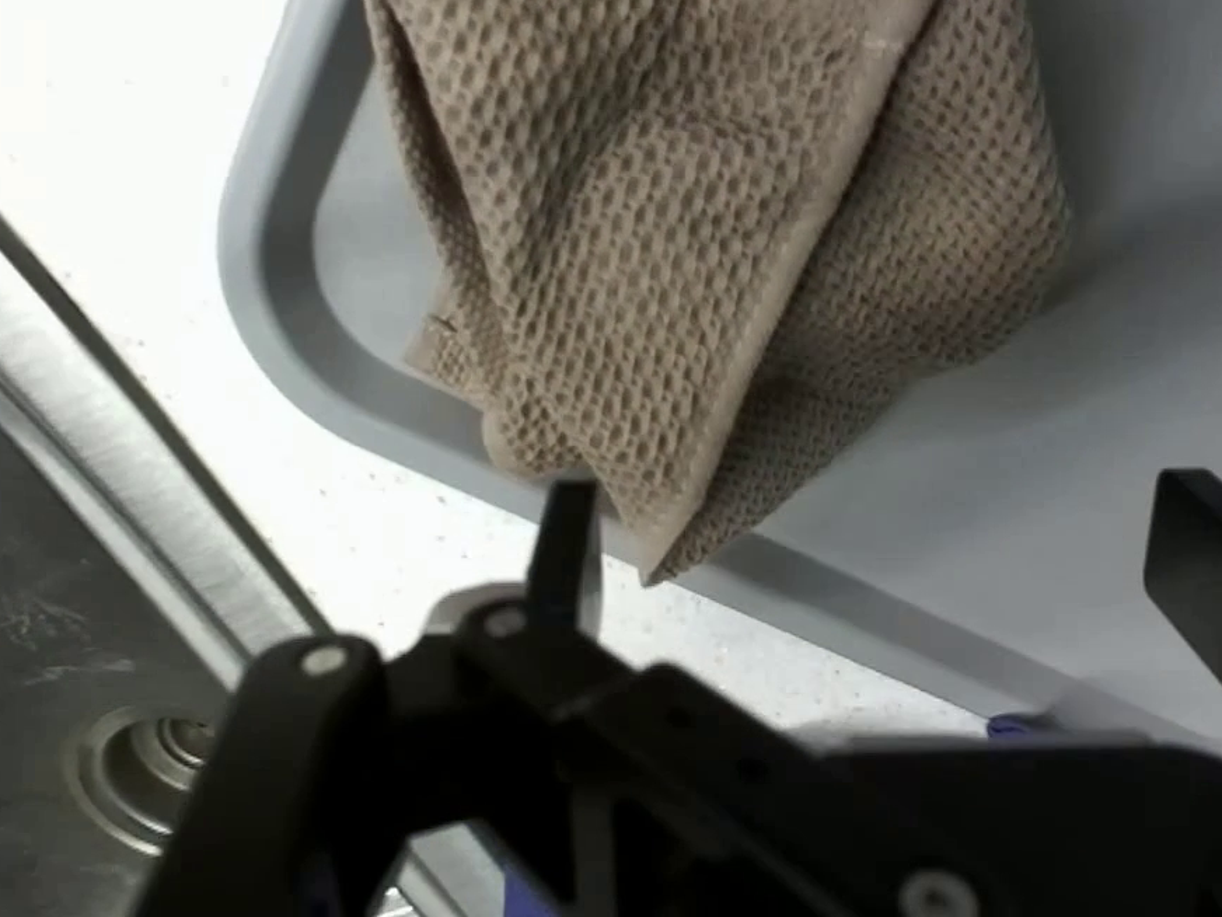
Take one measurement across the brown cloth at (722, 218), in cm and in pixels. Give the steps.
Physical span ≈ 13.7 cm
Opposite edges: (438, 254), (1058, 177)
Span in the image = √((1058 - 438)² + (254 - 177)²) = 625 px
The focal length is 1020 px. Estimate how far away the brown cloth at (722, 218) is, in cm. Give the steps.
Distance from the camera = focal length × physical span / span in the image = 1020 × 13.7 / 625 = 22.4 cm
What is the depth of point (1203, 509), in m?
0.142
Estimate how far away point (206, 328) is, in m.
0.291
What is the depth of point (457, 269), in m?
0.239
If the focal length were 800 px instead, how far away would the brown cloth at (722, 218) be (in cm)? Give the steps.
Distance from the camera = focal length × physical span / span in the image = 800 × 13.7 / 625 = 17.5 cm
